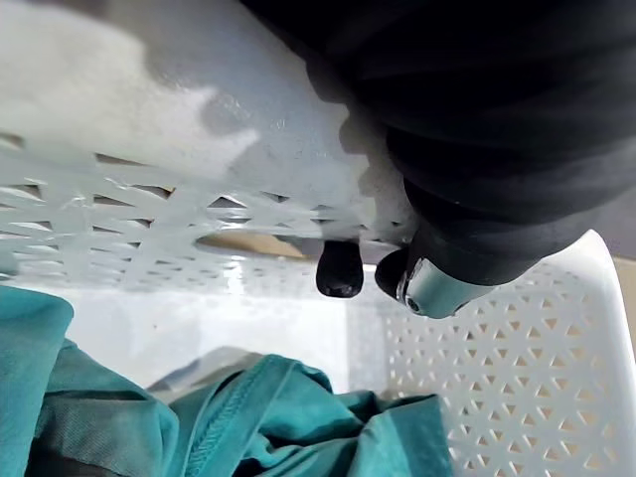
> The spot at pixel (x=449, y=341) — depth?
Depth: 20.8 cm.
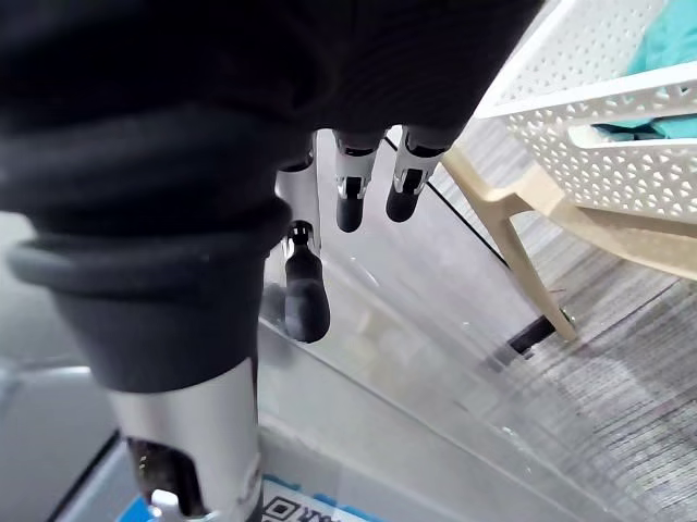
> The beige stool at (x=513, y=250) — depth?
Depth: 52.9 cm.
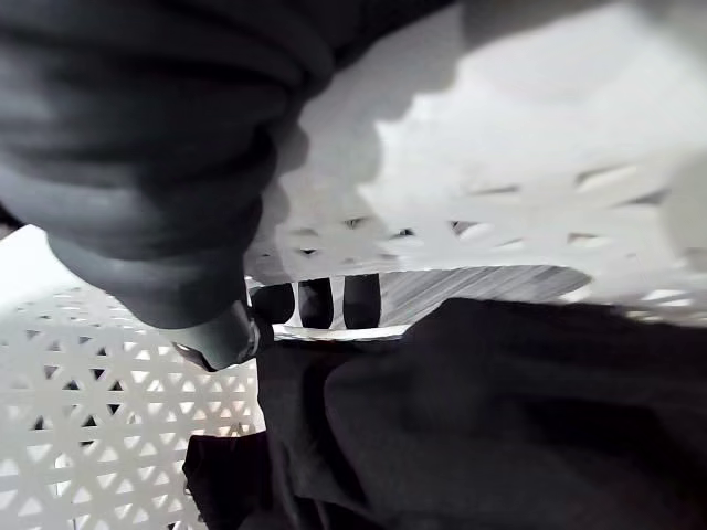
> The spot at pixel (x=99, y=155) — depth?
Depth: 3.8 cm.
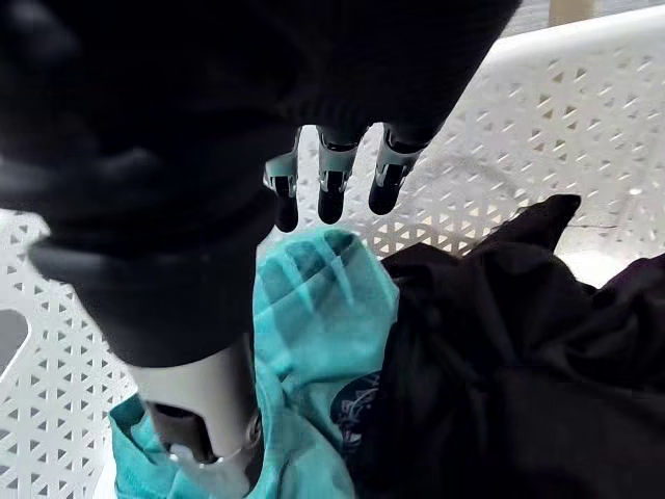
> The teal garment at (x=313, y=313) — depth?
Depth: 15.8 cm.
